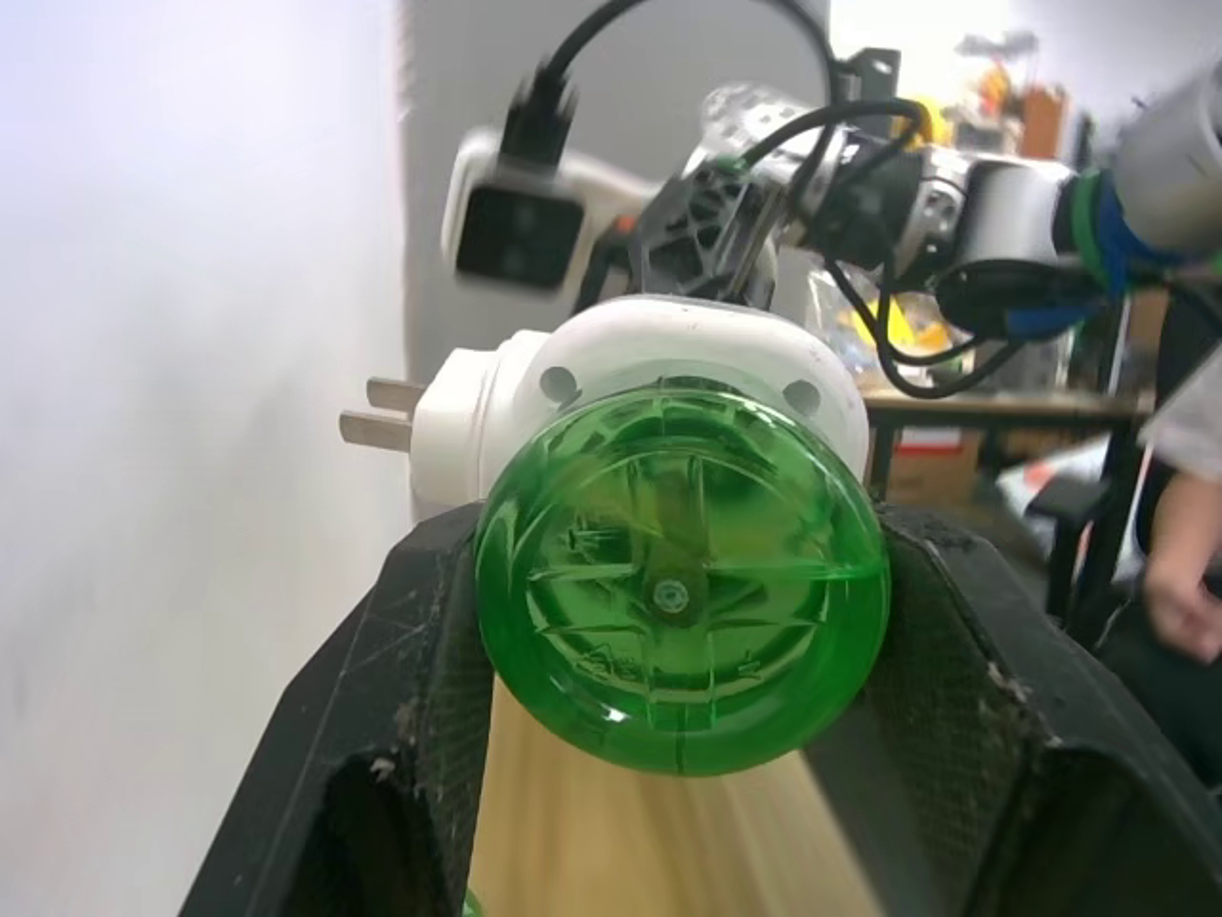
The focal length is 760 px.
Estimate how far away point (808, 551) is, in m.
0.078
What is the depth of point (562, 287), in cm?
28.1
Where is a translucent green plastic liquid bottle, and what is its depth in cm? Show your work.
Location: (684, 581)
Edges: (485, 646), (873, 517)
Size in pixels = √((873 - 485)² + (646 - 517)²) = 409 px
Actual size ≈ 4.3 cm
Distance = focal length · actual size / size in pixels = 760 · 4.3 / 409 = 8.0 cm
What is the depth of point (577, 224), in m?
0.268
